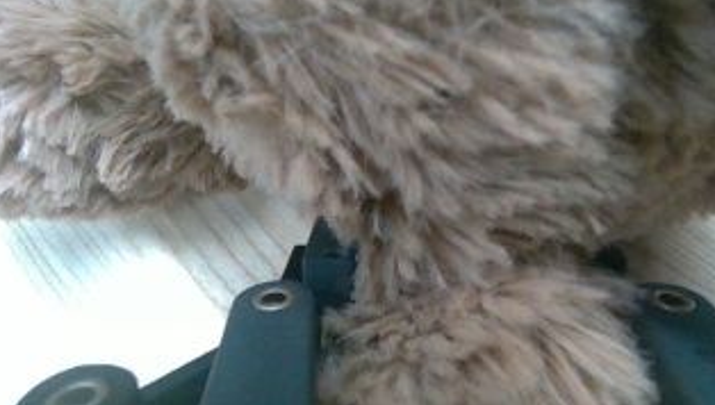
The nearer to the camera, of the spot at pixel (92, 287) and the spot at pixel (497, 85), is the spot at pixel (497, 85).
By my estimate, the spot at pixel (372, 128) is 6.6 cm from the camera.
The distance between the lens and the thick brown limb @ (465, 372) is 6.6 cm.
The camera depth at the spot at pixel (263, 349) is 6.9 cm.
The camera is separated from the spot at pixel (424, 378) by 6.7 cm.
The spot at pixel (675, 383) and the thick brown limb @ (465, 372) sit about 2.6 cm from each other.
The distance between the lens and the spot at pixel (231, 390) is 6.3 cm.
